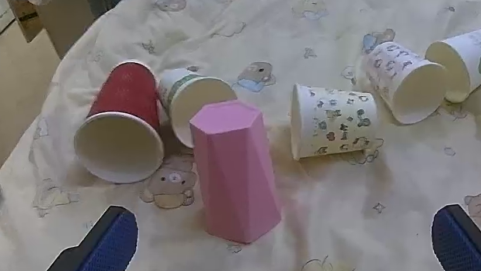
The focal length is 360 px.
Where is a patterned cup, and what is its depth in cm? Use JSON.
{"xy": [410, 83], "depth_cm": 32.4}
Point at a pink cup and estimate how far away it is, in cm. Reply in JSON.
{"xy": [232, 146], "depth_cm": 23.8}
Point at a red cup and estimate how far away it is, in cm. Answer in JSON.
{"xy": [117, 143], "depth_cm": 30.9}
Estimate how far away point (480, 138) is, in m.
0.322
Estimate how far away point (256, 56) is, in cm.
46.1
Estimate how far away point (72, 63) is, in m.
0.430
